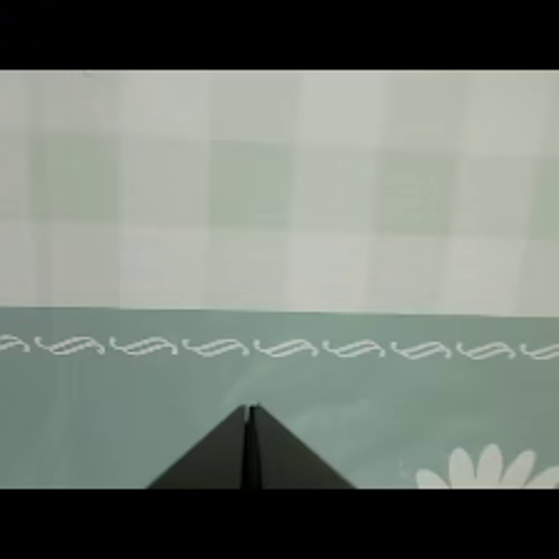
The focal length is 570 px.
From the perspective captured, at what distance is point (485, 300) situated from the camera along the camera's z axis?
0.298 metres

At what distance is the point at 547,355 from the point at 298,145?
176 mm

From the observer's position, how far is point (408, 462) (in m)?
0.320

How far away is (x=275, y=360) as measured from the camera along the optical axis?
29.9 cm

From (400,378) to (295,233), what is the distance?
0.320 feet

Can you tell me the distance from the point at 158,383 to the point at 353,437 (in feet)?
0.364

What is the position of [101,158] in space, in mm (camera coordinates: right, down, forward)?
(-66, -71, 267)

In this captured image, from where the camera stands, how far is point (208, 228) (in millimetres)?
278

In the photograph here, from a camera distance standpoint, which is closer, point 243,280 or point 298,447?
point 298,447

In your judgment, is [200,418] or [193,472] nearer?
[193,472]

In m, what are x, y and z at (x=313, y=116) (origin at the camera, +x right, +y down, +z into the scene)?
(0.033, -0.092, 0.270)

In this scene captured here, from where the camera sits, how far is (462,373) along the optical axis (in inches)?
12.11

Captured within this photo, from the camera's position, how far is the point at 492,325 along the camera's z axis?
302mm

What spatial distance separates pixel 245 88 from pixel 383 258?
0.106 metres

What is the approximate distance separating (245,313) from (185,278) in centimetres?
3.5

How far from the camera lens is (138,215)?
27.5 centimetres

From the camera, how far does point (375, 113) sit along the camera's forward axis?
27.2 centimetres

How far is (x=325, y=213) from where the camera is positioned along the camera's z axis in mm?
281

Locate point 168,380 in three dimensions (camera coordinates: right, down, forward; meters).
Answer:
(-0.039, 0.036, 0.298)

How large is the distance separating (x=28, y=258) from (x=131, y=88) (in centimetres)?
9.4

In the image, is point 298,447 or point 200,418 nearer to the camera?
point 298,447
